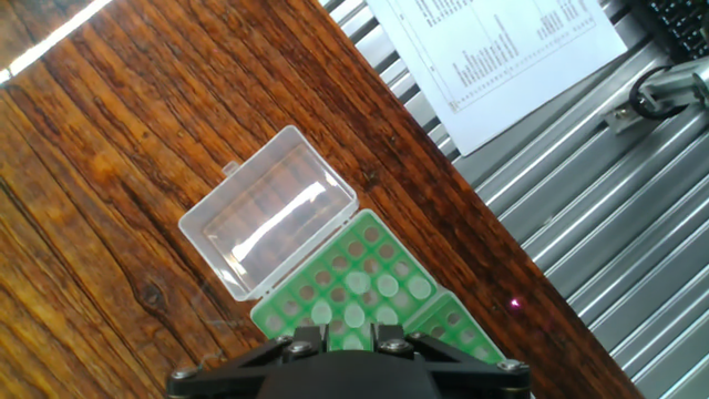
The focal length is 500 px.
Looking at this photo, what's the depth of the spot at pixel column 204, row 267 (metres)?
0.500 m.
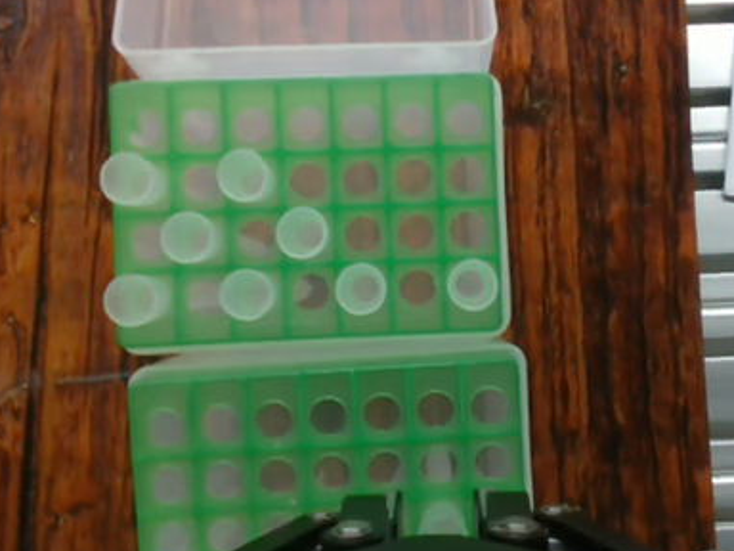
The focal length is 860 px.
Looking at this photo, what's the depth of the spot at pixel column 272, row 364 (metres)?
0.270 m.
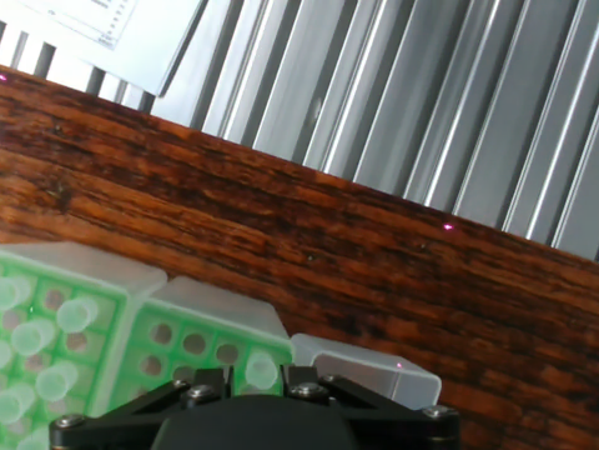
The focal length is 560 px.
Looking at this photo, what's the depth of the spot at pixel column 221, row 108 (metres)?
0.411 m.
